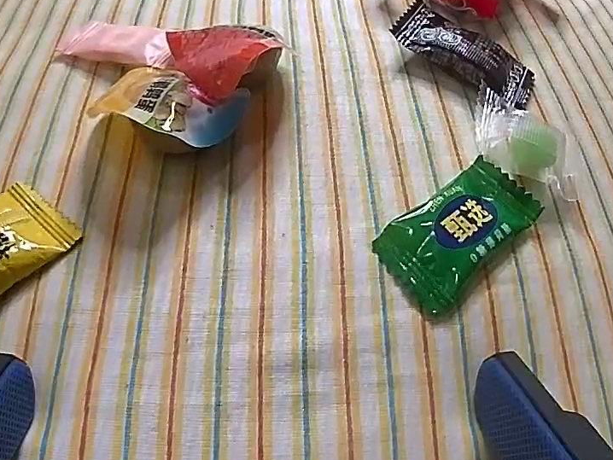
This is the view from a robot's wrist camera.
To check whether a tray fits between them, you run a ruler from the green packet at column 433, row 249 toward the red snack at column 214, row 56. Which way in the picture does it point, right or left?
Left.

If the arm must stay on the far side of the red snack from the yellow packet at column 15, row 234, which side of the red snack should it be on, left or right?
Right.

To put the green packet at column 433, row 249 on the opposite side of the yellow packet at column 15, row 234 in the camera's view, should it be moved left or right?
Left.

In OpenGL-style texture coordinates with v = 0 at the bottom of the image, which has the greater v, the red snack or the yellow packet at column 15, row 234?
The red snack.

